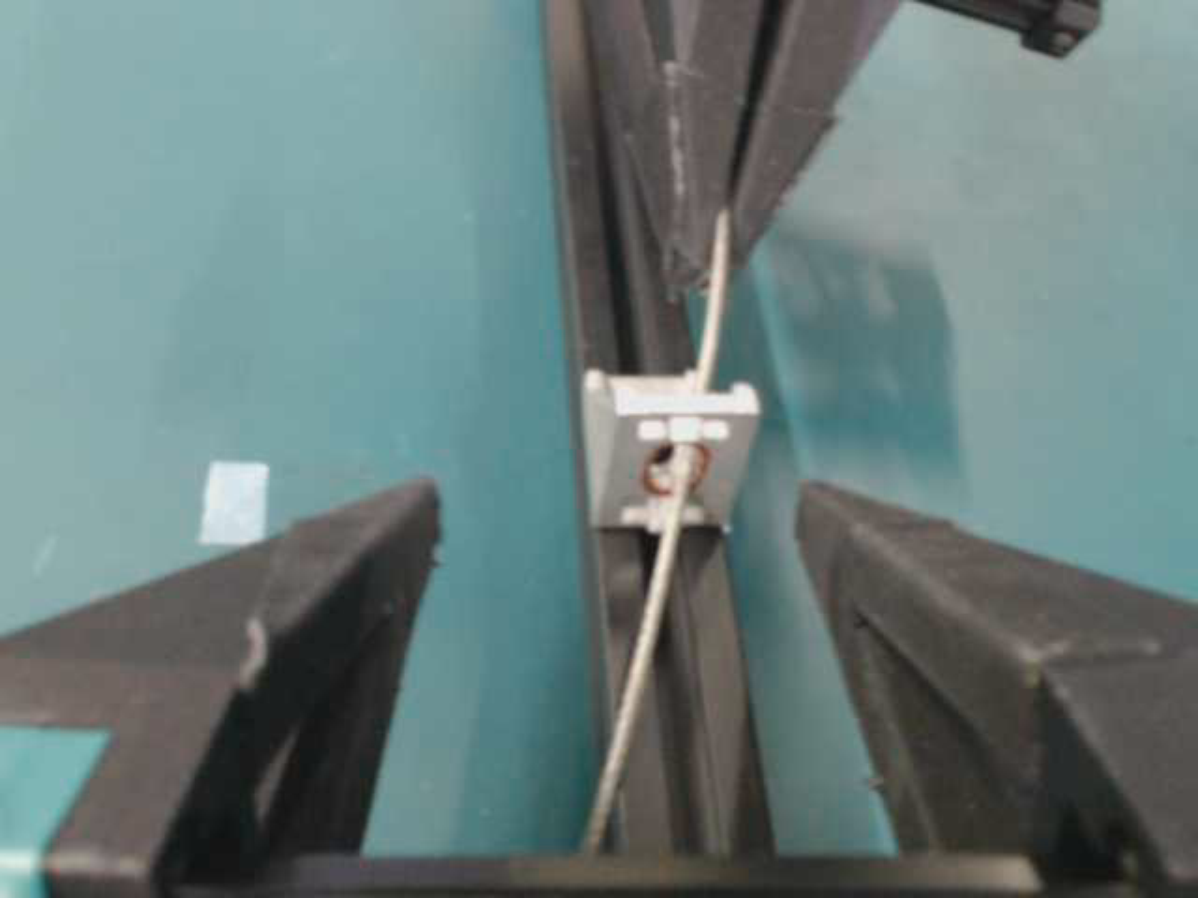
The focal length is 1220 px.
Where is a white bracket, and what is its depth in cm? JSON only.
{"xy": [633, 416], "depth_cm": 16.3}
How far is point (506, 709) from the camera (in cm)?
20.6
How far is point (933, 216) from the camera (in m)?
0.297
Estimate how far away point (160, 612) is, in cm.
9.2
